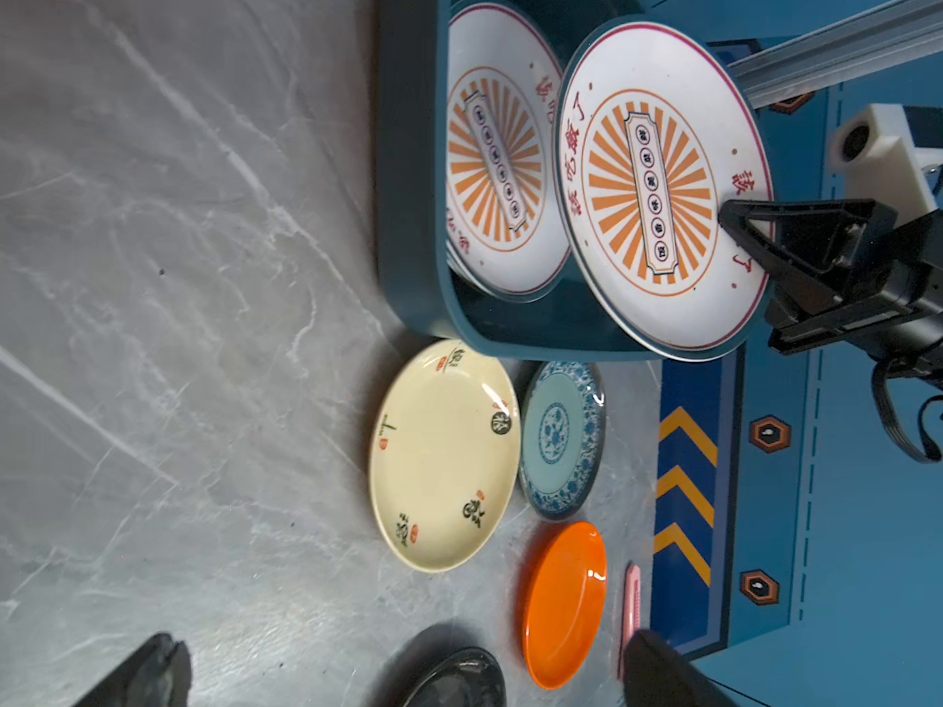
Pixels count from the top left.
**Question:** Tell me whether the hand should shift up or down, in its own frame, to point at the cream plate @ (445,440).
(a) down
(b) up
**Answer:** (a)

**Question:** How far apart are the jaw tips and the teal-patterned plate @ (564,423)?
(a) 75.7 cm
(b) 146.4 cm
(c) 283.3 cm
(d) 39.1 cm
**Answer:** (d)

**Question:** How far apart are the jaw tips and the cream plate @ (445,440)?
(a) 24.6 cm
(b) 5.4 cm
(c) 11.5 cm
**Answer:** (a)

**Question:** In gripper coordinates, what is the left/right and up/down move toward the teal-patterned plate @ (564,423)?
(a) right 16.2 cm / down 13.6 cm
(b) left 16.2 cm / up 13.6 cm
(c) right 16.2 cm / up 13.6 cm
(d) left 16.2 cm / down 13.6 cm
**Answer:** (a)

